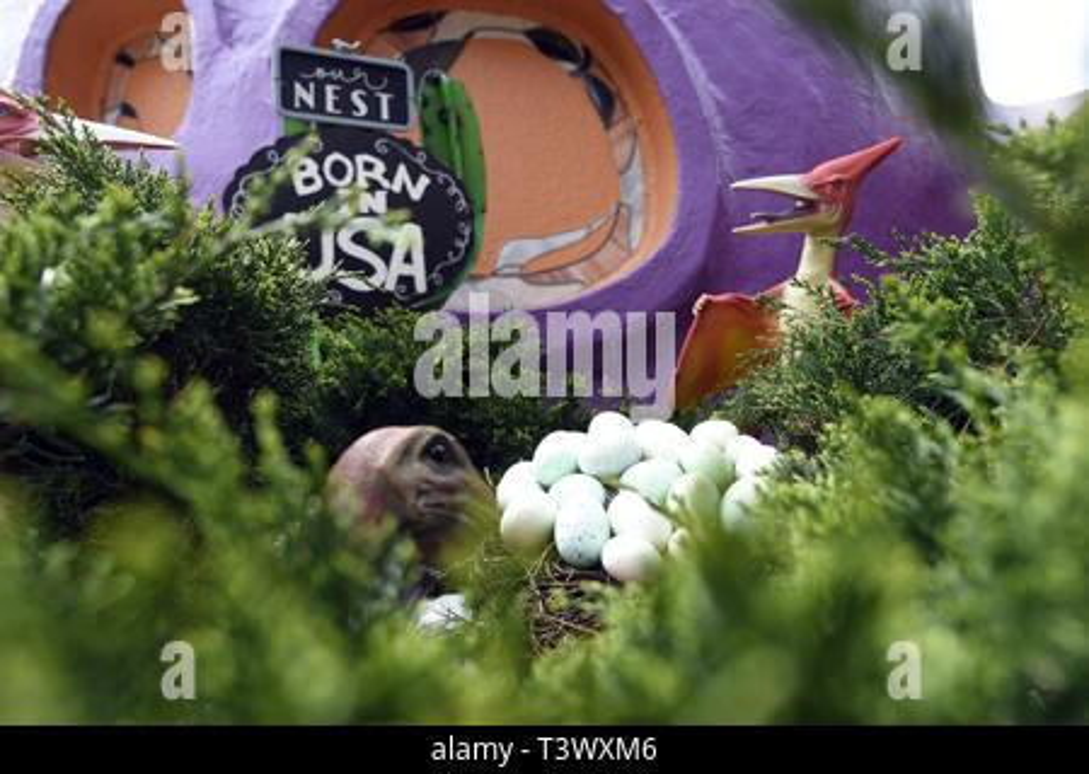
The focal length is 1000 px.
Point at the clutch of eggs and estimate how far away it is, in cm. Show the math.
Pixel: (630, 492)
Edges: (502, 518), (773, 460)
Apparent size = sqrt((773 - 502)^2 + (518 - 460)^2) = 277 px
True size: about 19.8 cm
Distance from the camera = focal length * true size / apparent size = 1000 * 19.8 / 277 = 71.5 cm
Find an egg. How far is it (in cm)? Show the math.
Pixel: (582, 530)
Edges: (582, 497), (582, 569)
Apparent size = 569 - 497 = 72 px
True size: about 5.1 cm
Distance from the camera = focal length * true size / apparent size = 1000 * 5.1 / 72 = 70.8 cm
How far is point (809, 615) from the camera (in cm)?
32.7
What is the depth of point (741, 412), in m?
0.784
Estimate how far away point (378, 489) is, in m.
0.635
